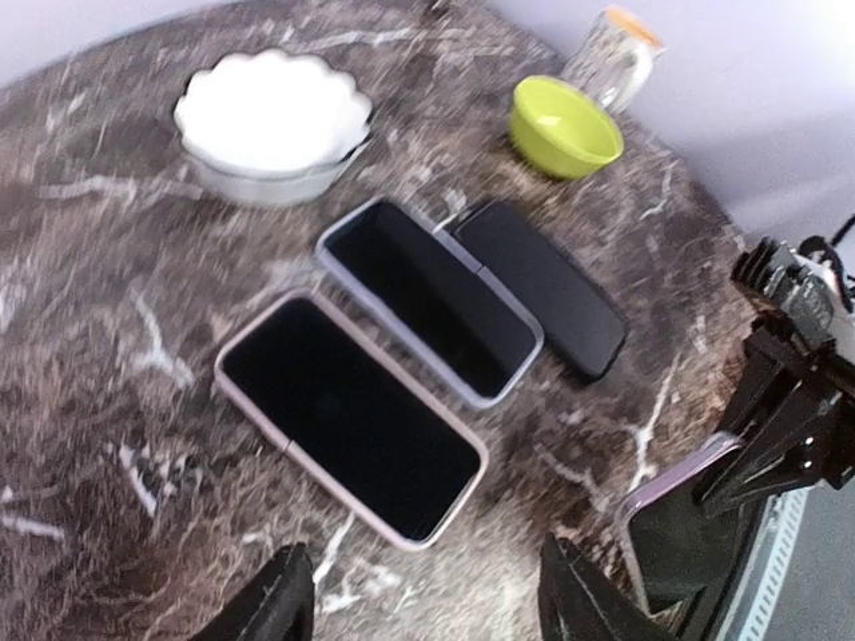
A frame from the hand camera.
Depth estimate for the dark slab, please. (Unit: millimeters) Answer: Around 242 mm.
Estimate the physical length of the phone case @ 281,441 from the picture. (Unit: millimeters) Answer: Around 152 mm.
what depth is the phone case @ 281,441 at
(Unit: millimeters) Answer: Around 219 mm.
